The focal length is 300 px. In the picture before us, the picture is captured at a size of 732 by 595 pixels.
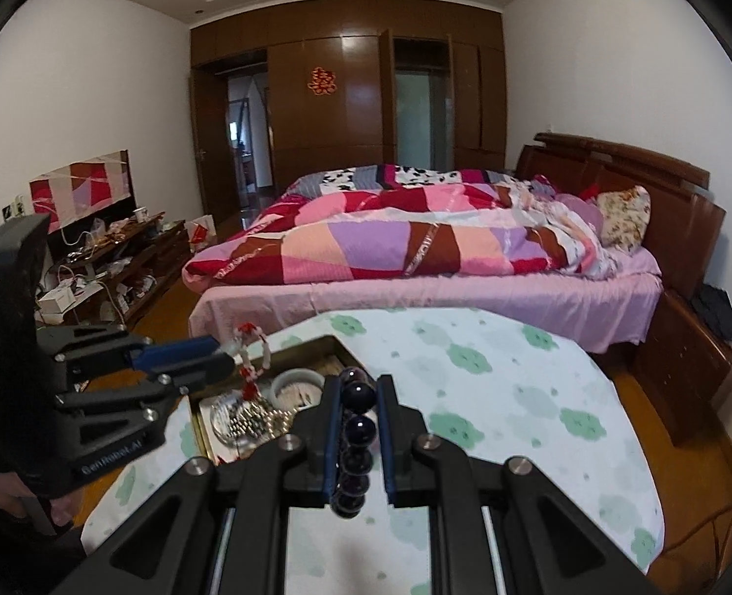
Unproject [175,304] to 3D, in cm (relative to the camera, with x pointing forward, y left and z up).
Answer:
(169.7, 124.8, -3.6)

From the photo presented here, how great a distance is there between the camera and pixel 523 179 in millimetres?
2230

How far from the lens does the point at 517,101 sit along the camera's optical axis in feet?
8.054

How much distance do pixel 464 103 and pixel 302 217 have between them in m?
2.662

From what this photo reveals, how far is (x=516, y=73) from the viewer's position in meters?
2.271

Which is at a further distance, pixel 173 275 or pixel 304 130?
pixel 304 130

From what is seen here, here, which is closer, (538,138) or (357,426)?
(357,426)

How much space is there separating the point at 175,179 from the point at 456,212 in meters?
2.715

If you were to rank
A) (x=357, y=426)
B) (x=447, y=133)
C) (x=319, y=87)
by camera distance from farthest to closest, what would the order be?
1. (x=447, y=133)
2. (x=319, y=87)
3. (x=357, y=426)

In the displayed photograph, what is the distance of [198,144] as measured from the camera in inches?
104.79

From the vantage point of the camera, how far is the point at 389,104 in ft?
8.522

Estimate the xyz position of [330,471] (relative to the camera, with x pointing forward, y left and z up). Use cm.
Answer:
(7.0, 0.9, -4.6)

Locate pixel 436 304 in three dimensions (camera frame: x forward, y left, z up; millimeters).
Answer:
(880, -208, -20)

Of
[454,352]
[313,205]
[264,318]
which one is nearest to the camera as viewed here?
[454,352]

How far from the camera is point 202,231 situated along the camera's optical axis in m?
2.671

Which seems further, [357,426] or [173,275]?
[173,275]

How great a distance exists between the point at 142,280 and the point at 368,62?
2.945 metres

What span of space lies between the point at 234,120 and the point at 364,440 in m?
4.642

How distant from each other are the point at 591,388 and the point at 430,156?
3958 mm

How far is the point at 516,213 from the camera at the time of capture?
3.779 feet

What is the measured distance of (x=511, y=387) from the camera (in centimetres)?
33.9

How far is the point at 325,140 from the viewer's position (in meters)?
2.903

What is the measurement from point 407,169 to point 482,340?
1914 millimetres
